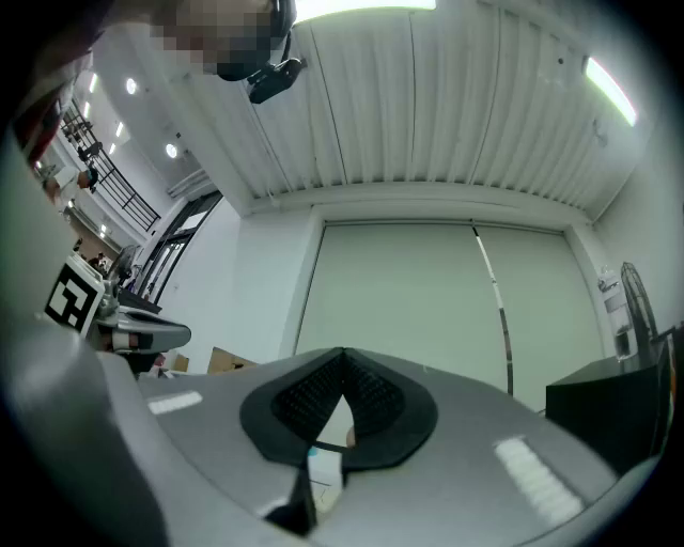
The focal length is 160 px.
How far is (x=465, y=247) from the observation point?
1356 millimetres

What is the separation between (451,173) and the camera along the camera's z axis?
137.2 centimetres

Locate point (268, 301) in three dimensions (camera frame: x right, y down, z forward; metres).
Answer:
(-0.625, 0.267, 1.228)

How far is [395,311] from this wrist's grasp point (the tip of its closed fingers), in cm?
120.1

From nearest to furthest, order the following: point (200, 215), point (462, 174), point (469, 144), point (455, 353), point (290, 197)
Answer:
point (455, 353) → point (469, 144) → point (462, 174) → point (290, 197) → point (200, 215)

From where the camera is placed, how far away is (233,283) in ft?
4.625

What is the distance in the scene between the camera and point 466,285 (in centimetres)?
117.9

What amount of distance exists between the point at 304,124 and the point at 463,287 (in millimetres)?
2010

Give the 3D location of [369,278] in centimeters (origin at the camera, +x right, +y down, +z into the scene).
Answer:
(20.8, 8.0, 139.3)

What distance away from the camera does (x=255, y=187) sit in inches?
71.85

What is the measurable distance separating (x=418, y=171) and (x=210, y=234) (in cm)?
295.3

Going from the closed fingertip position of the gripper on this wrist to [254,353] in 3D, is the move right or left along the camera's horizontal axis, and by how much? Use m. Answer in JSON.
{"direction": "left", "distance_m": 0.661}

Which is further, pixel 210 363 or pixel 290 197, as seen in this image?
pixel 290 197

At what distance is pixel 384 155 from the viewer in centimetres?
136.0

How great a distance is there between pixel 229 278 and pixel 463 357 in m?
2.192

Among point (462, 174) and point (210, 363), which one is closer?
point (210, 363)

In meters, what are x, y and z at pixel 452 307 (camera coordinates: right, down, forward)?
(0.848, 0.302, 1.122)

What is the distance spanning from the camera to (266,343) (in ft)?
3.432

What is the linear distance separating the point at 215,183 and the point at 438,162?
247.1cm

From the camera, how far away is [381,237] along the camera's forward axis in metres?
1.594

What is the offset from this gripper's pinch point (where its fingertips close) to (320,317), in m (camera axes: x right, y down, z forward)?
(-0.203, 0.351, 1.187)

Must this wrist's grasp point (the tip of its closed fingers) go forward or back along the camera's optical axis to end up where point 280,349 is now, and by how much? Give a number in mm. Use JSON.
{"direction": "forward", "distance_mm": 920}

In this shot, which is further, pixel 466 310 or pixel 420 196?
pixel 420 196

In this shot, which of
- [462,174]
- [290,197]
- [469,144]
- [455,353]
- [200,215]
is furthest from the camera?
[200,215]

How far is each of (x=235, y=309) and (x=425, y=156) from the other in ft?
7.565

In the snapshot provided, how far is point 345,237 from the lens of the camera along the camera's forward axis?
168.2 cm

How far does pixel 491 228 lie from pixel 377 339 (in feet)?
5.647
